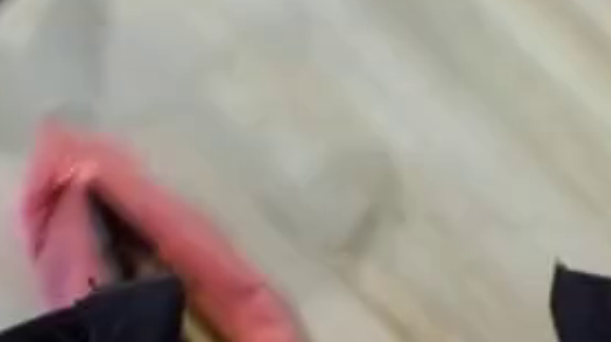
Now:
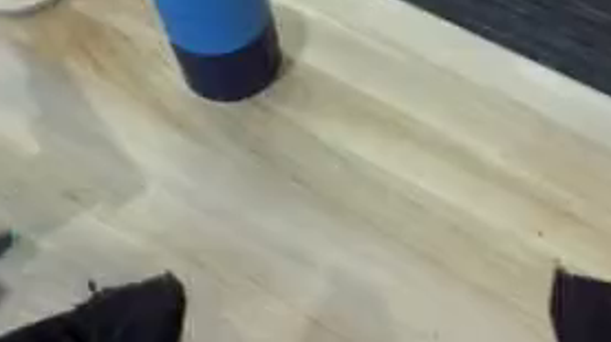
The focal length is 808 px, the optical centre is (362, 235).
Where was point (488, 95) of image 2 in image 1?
out of view
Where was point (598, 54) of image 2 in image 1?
out of view
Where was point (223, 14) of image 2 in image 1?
out of view
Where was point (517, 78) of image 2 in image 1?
out of view
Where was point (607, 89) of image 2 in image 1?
out of view
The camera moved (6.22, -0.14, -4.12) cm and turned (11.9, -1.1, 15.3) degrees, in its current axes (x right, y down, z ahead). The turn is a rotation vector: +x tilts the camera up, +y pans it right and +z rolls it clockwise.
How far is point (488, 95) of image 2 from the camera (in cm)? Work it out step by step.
Same point in image 1: out of view, so can't triangulate
Estimated depth: about 58.2 cm
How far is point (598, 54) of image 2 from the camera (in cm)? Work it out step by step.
Same point in image 1: out of view, so can't triangulate
Estimated depth: about 163.6 cm
